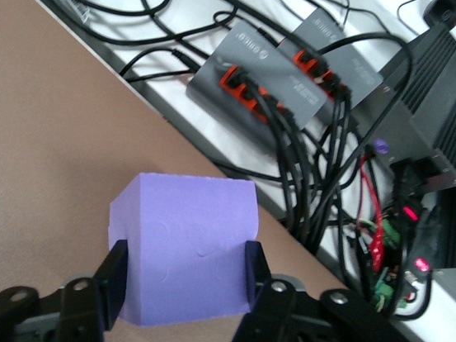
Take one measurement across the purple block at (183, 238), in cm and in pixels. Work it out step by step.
Actual size ≈ 6.0 cm
Edges: (183, 176), (183, 320)
Size in the image = 320 - 176 = 144 px
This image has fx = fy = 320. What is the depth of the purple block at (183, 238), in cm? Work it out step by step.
Depth = focal length × actual size / size in the image = 320 × 6.0 / 144 = 13.3 cm
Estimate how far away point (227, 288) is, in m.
0.141
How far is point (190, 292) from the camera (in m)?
0.133
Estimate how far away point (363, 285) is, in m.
0.267
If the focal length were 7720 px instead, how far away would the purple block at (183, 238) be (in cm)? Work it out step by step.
Depth = focal length × actual size / size in the image = 7720 × 6.0 / 144 = 321.7 cm
